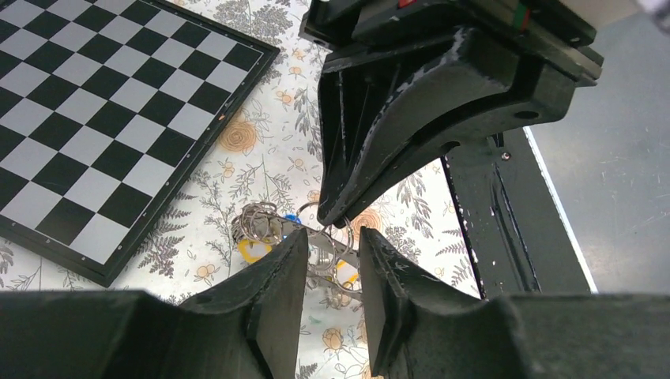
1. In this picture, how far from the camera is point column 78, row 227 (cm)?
~30.2 centimetres
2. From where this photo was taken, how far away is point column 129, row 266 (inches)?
~12.4 inches
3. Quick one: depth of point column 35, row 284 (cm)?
~29.8 centimetres
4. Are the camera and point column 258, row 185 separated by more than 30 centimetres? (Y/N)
Y
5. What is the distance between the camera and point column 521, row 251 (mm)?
~368 millimetres
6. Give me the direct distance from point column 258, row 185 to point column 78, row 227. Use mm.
~166 millimetres
